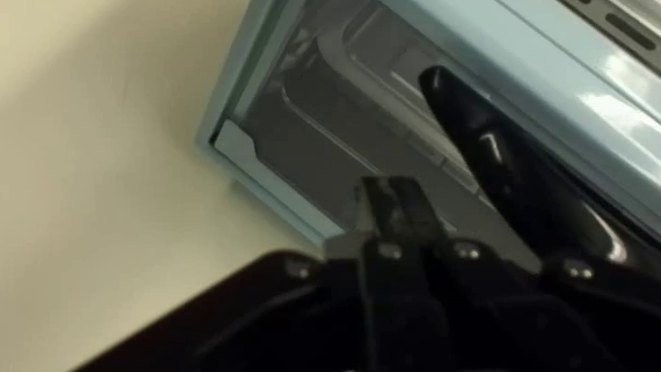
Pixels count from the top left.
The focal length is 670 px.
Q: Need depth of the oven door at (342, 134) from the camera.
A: Around 32.9 cm
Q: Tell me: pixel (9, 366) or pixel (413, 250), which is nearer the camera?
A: Pixel (413, 250)
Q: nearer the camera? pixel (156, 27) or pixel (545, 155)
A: Pixel (545, 155)
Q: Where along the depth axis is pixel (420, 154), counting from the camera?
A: Around 32.3 cm
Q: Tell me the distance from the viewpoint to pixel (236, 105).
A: Around 31.2 cm
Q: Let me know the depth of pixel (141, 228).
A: Around 34.1 cm
